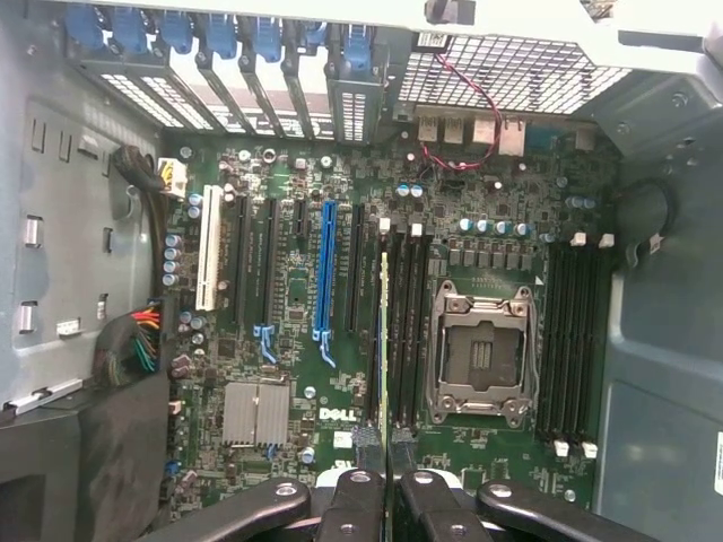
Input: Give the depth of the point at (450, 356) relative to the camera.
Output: Approximately 0.316 m
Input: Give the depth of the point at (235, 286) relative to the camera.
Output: Approximately 0.311 m
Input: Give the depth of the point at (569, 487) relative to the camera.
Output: Approximately 0.322 m
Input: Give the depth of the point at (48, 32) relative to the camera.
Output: Approximately 0.194 m
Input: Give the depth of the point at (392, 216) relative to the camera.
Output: Approximately 0.316 m
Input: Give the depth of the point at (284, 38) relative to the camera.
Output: Approximately 0.199 m
